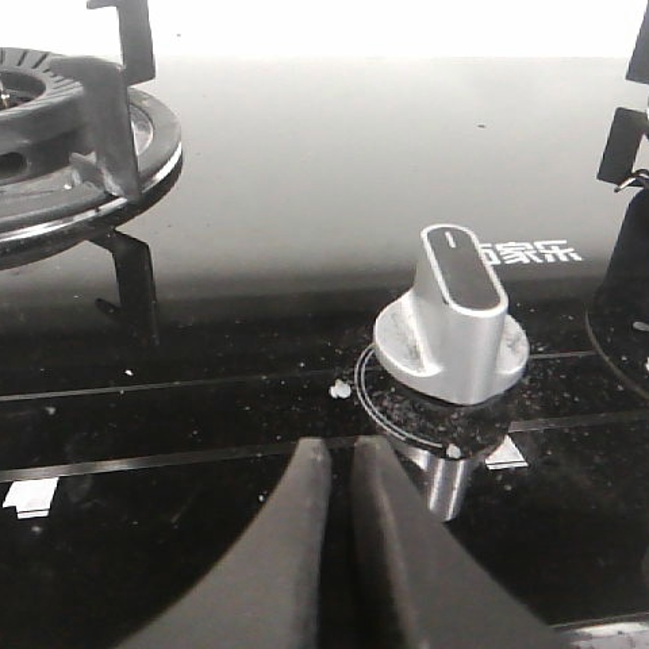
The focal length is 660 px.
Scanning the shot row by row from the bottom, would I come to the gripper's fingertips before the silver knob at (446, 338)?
Yes

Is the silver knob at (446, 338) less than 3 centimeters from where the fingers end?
No

